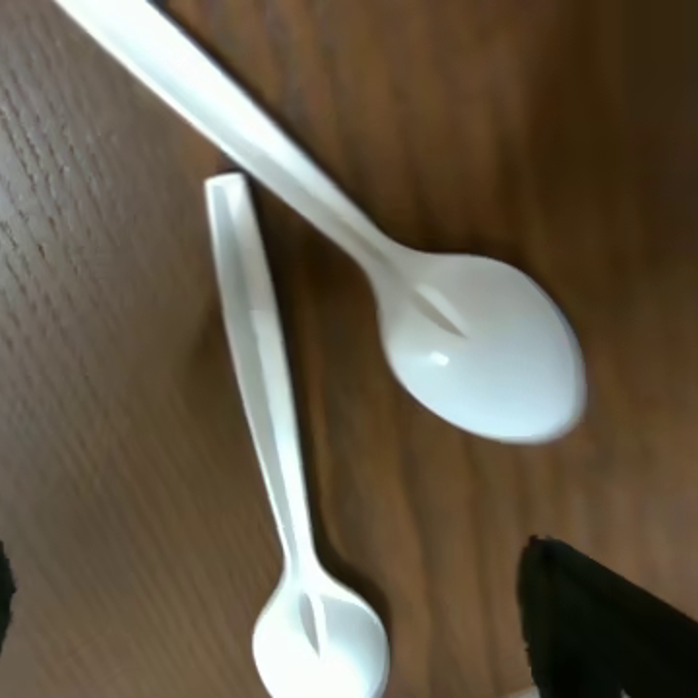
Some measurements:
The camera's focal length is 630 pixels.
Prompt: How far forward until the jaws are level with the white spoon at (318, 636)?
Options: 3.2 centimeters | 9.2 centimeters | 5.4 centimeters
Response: 5.4 centimeters

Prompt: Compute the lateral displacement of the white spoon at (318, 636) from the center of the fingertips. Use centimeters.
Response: right by 1.9 centimeters

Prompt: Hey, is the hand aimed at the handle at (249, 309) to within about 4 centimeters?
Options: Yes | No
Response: Yes

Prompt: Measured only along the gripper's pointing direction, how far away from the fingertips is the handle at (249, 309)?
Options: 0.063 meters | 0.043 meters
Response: 0.063 meters

